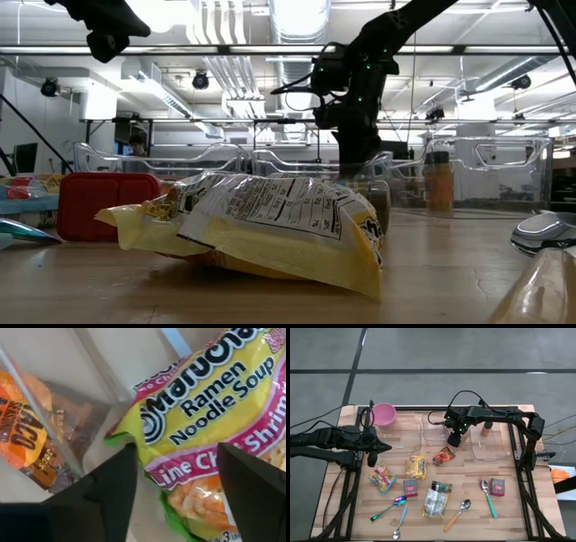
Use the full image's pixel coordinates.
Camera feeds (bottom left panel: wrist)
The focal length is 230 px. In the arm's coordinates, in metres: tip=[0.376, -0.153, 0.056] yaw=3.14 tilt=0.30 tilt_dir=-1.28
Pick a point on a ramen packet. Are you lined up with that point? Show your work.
Ramen packet: at (232, 425)
Where the gripper would land: (182, 451)
Gap right in the image ≈ 0.025 m
Gap up in the image ≈ 0.014 m
Image right, in the arm's axes = (cos(yaw), sin(yaw)) = (cos(3.14), sin(3.14)) = (-1.000, 0.002)
Image up, in the arm's axes = (-sin(yaw), cos(yaw)) = (-0.002, -1.000)
Move = gap right × image right + gap up × image up = 0.025 × (-1.000, 0.002) + 0.014 × (-0.002, -1.000) = (-0.025, -0.014) m
Target = tip + move = (0.376, -0.153) + (-0.025, -0.014) = (0.351, -0.167) m
Length of the move = √((-0.025)² + (-0.014)²) = 0.029 m
Lined up (within 0.02 m)? 0.029 ≥ 0.02, so no
